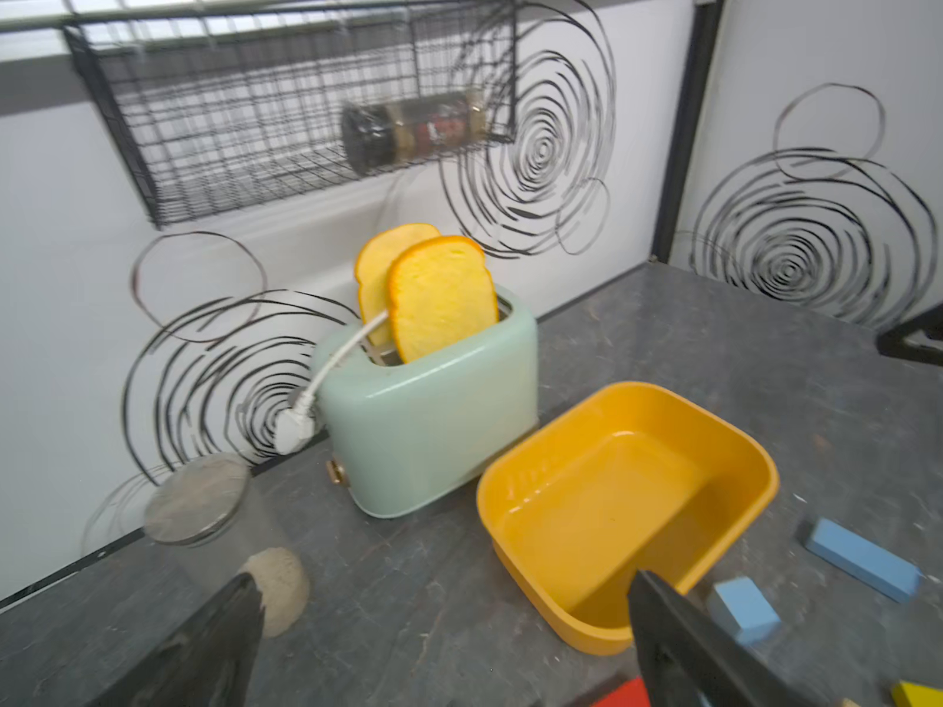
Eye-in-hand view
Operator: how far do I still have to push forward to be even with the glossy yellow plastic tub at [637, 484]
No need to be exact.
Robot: 0.25m in the pointing direction.
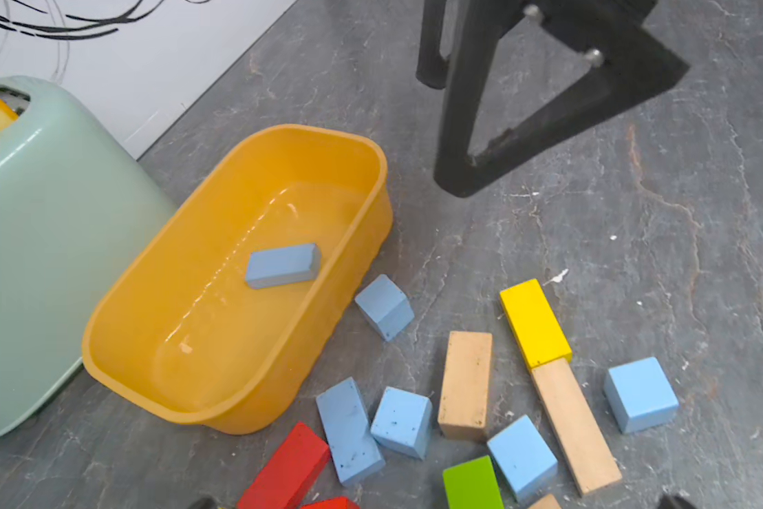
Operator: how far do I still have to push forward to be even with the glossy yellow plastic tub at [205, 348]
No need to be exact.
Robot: 0.24m in the pointing direction.
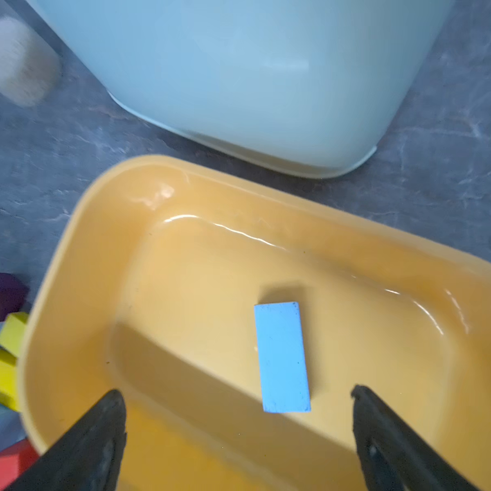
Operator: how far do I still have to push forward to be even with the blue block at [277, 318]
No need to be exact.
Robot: 0.07m in the pointing direction.
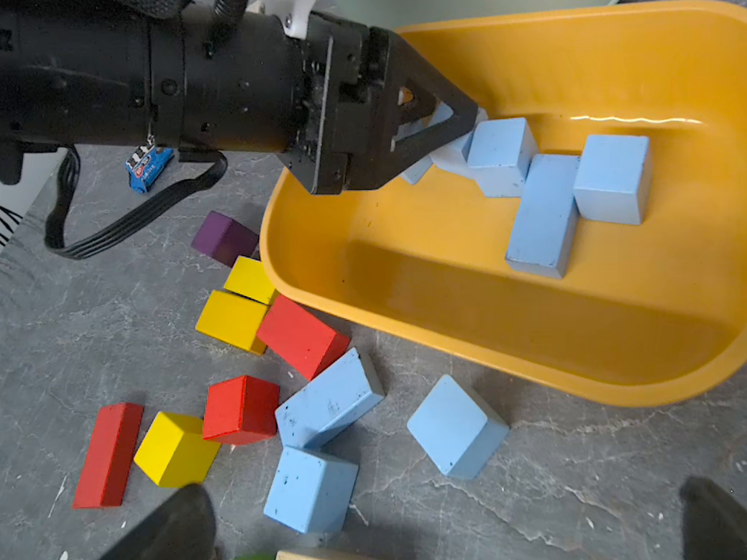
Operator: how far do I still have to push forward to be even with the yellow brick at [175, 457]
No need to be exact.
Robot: 0.13m in the pointing direction.
